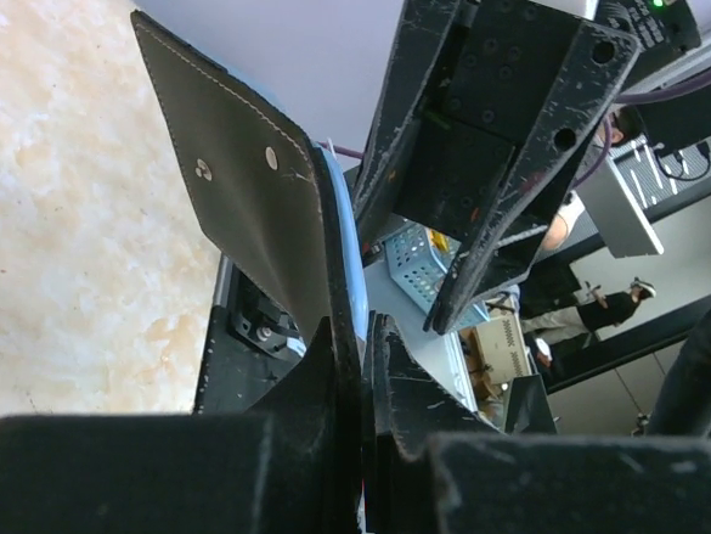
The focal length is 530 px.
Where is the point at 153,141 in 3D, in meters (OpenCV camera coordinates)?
(-0.187, -0.116, 0.486)

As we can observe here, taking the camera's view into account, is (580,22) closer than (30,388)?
Yes

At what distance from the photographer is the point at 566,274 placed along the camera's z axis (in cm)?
470.2

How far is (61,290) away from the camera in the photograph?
0.327m

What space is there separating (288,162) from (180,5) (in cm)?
61.9

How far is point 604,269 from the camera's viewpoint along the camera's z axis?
4609 millimetres

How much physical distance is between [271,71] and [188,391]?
486 mm

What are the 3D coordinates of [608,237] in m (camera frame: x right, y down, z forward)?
(0.532, -0.061, 1.094)

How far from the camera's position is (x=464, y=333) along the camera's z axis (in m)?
3.337

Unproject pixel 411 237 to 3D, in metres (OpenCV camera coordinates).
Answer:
(0.093, -0.049, 0.871)

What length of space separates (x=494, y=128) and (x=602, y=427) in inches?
185.82

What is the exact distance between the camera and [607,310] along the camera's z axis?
14.250 ft

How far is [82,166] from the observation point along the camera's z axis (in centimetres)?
39.2

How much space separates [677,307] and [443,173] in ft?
15.744

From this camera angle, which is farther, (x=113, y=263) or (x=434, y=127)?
(x=113, y=263)

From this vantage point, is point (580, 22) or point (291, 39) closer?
point (580, 22)

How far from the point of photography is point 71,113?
1.341 ft

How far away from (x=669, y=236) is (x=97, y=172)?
4995 millimetres

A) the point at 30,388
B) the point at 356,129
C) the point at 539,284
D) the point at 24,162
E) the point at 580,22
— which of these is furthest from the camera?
the point at 539,284

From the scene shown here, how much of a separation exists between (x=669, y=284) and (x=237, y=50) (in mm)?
4608

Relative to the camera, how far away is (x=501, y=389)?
3.116 metres

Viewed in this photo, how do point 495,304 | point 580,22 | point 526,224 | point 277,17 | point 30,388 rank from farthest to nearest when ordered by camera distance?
point 495,304 → point 277,17 → point 30,388 → point 526,224 → point 580,22

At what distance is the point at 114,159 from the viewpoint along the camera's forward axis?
1.402 ft
